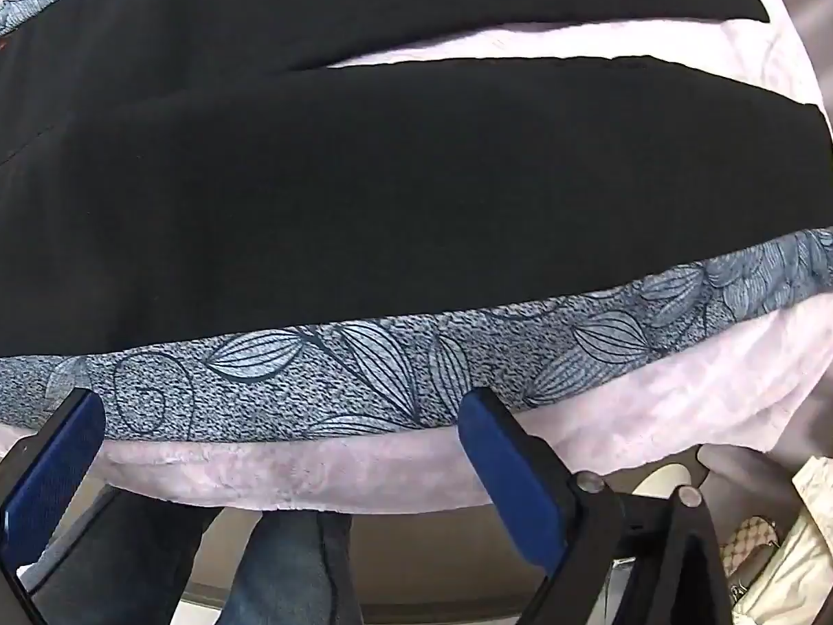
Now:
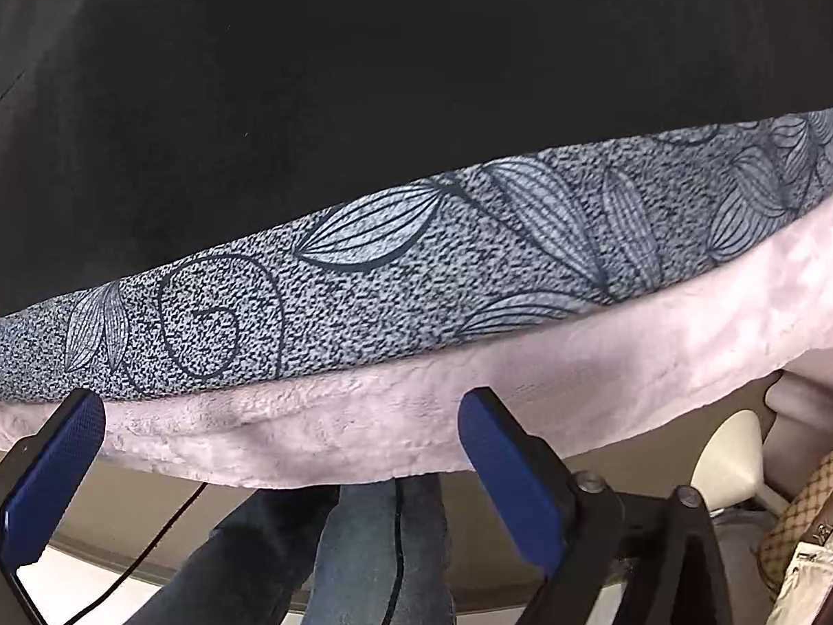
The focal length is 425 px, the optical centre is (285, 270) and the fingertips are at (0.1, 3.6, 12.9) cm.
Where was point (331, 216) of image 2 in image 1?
[230, 342]
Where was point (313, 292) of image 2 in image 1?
[214, 391]
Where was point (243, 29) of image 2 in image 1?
[188, 188]
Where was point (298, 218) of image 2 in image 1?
[209, 338]
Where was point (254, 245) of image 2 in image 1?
[179, 351]
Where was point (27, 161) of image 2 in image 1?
[18, 241]
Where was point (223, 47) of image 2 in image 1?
[172, 197]
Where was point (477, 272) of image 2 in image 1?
[322, 396]
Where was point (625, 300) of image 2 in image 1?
[434, 427]
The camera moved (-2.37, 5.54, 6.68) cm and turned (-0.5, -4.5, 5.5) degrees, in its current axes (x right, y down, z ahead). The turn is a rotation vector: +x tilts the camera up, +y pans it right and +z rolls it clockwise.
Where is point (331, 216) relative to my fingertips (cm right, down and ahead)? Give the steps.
Match in image 1: (230, 342)
Lens distortion: small
With the camera's turn undone = (230, 342) rotated by (0.5, 4.5, -5.5) degrees = (271, 341)
Disparity in y = 341 - 216 = 125 px
Pixels from centre = 341 - 270 = 71 px
Depth = (focal length * move down - pixels from centre * move ahead) / disparity = (425 * 5.54 - 71 * 6.68) / 125 = (2354.5 - 474.28) / 125 = 1880.22 / 125 = 15.0 cm
Right of the camera = (x - centre x) * depth / focal length = (331 - 285) * 15.0 / 425 = 1.6 cm
Down from the camera = (y - centre y) * depth / focal length = (216 - 270) * 15.0 / 425 = -1.9 cm
From the fingertips = (right, down, depth) - fingertips = (1.6, -1.9, 15.0) - (0.1, 3.6, 12.9) = (1.5, -5.5, 2.1) cm
Between the fingers? no
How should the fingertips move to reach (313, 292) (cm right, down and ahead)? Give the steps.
Match in image 1: (214, 391)
Lens distortion: small
With the camera's turn undone = (214, 391) rotated by (0.5, 4.5, -5.5) degrees = (260, 391)
Disparity in y = 391 - 292 = 99 px
Pixels from centre = 391 - 270 = 121 px
Depth = (focal length * move down - pixels from centre * move ahead) / disparity = (425 * 5.54 - 121 * 6.68) / 99 = (2354.5 - 808.28) / 99 = 1546.22 / 99 = 15.6 cm
Right of the camera = (x - centre x) * depth / focal length = (313 - 285) * 15.6 / 425 = 1.0 cm
Down from the camera = (y - centre y) * depth / focal length = (292 - 270) * 15.6 / 425 = 0.8 cm
From the fingertips = (right, down, depth) - fingertips = (1.0, 0.8, 15.6) - (0.1, 3.6, 12.9) = (0.9, -2.8, 2.7) cm
Between the fingers? no
